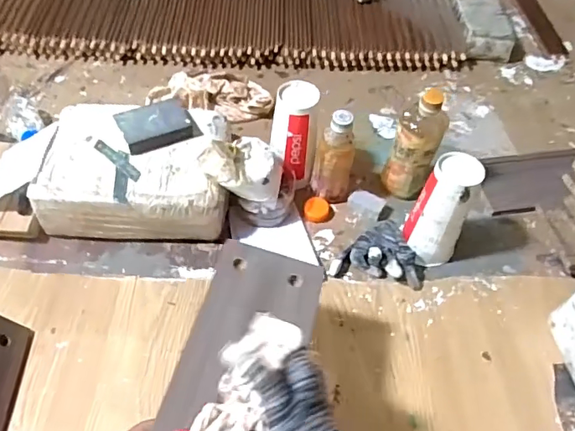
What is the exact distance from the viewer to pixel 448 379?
645 millimetres

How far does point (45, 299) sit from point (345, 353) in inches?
16.43

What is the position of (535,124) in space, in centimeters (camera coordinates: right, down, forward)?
(48.5, -17.8, 97.4)

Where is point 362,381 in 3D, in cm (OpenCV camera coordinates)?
(9.5, 21.0, 63.1)

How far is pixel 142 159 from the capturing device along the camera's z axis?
28.69 inches

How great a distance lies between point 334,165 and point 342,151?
1.03 inches

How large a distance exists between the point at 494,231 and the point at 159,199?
541 millimetres

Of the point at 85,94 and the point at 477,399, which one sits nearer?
the point at 477,399

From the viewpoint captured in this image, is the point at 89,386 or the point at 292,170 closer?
the point at 89,386

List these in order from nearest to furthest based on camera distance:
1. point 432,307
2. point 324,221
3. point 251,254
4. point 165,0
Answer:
point 251,254
point 432,307
point 324,221
point 165,0

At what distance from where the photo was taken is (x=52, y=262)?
0.730 metres

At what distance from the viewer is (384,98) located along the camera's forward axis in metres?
1.012

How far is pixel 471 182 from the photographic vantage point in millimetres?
651

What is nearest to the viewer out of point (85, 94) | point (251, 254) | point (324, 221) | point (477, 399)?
point (251, 254)

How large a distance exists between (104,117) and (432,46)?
2.271 ft

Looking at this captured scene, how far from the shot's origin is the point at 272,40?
1029 millimetres

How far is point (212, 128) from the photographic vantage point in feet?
2.583

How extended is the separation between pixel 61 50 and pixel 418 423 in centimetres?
94.0

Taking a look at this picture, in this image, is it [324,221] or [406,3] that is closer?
[324,221]

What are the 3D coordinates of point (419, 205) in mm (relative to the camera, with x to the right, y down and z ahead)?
(190, -15, 719)

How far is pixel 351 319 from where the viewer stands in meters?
0.690

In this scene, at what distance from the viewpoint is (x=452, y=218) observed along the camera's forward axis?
2.281 ft

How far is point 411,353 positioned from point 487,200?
0.330m
